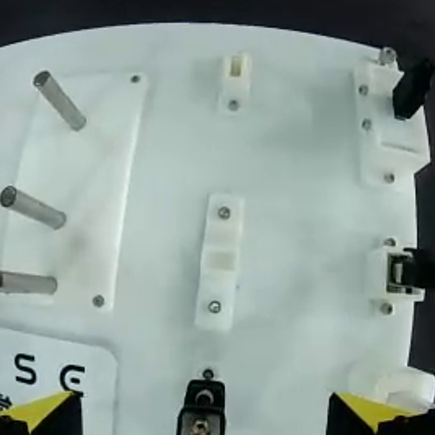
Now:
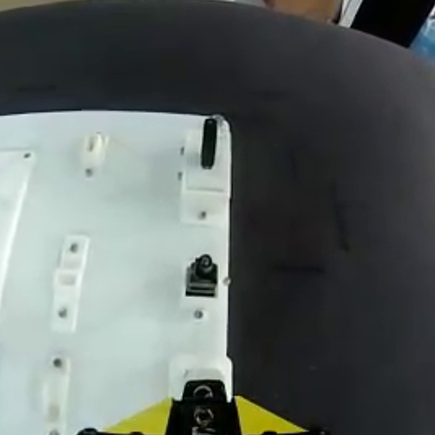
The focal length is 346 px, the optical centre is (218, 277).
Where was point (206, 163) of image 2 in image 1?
[402, 113]
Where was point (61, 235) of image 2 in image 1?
[201, 193]
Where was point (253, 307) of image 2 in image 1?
[434, 295]
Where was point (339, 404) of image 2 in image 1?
out of view
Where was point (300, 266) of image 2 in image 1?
out of view
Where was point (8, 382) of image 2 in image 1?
[134, 396]
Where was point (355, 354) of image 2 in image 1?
out of view
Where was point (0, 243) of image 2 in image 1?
[109, 205]
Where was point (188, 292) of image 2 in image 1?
[390, 286]
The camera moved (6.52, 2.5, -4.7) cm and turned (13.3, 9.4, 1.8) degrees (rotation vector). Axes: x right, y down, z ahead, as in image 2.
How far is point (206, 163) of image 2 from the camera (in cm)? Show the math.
Match in image 1: (402, 113)
Lens distortion: too large to triangulate
Depth by eye: about 19.8 cm
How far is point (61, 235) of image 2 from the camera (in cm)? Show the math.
Match in image 1: (201, 193)
Lens distortion: too large to triangulate
Depth by eye: about 19.9 cm
